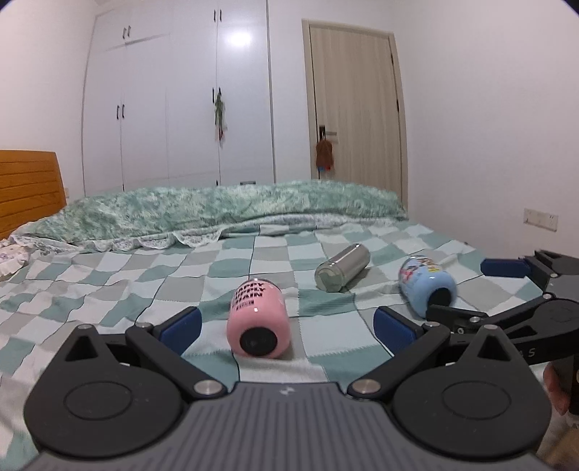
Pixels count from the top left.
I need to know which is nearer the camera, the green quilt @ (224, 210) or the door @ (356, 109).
The green quilt

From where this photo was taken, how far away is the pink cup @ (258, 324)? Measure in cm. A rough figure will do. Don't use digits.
Thirty centimetres

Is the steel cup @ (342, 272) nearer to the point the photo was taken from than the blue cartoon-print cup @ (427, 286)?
No

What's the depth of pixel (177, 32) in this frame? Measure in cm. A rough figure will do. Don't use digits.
One hundred sixty-five centimetres

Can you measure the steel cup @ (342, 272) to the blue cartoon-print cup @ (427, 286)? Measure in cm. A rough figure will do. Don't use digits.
Eighteen centimetres

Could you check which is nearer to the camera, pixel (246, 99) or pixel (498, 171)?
Pixel (498, 171)

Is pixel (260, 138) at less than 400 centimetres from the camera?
Yes

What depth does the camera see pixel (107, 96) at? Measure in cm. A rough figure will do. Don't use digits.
One hundred sixty-nine centimetres

